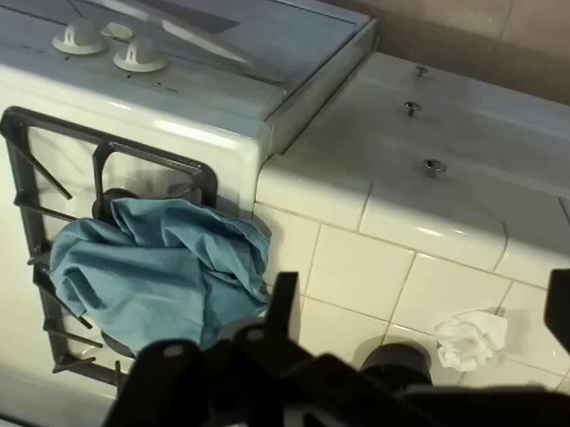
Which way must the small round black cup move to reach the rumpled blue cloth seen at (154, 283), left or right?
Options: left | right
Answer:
left
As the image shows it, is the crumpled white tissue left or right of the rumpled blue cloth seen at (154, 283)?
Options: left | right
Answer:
right
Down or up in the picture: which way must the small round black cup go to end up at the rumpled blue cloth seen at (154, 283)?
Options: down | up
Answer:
up
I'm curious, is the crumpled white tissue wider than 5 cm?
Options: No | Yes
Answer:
Yes
